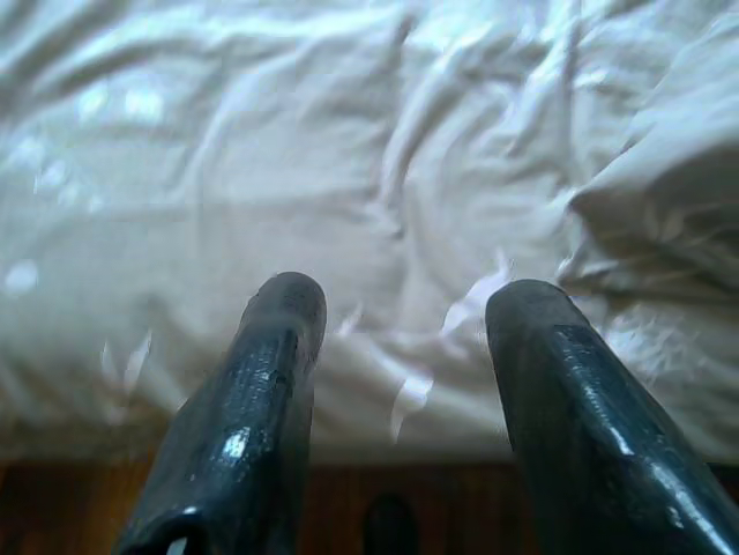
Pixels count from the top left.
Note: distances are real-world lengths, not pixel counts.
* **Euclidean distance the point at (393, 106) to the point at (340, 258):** 13.1 cm.
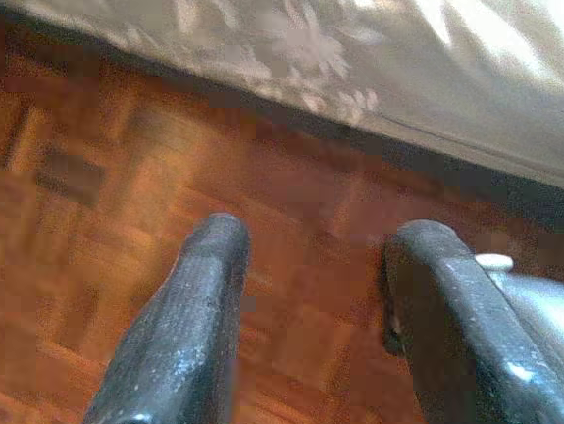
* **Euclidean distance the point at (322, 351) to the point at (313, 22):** 58.5 cm.
